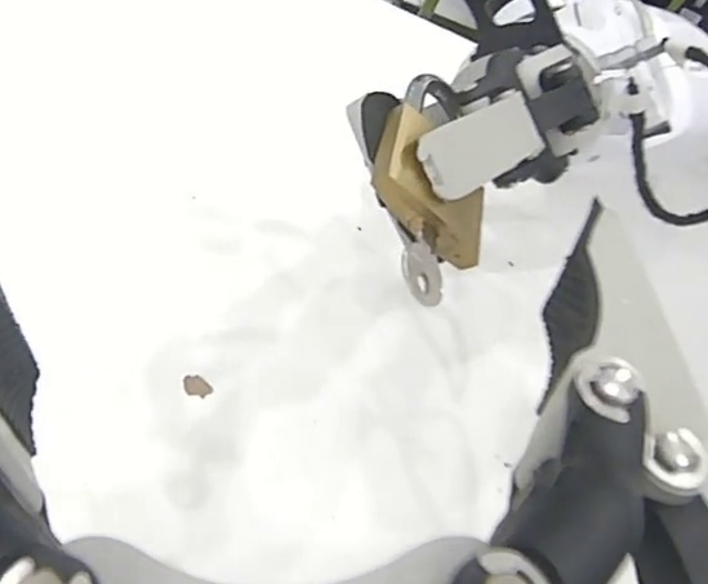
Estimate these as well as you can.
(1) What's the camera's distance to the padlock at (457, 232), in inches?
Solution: Roughly 7.3 in.
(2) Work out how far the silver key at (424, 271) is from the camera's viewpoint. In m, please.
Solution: Roughly 0.187 m.
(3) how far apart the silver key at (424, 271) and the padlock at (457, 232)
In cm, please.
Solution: Roughly 1.5 cm.
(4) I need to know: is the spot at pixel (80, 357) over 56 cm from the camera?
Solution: No.
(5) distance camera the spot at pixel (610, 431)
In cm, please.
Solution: Roughly 8.5 cm.
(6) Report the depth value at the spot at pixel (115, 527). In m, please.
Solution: Roughly 0.244 m.
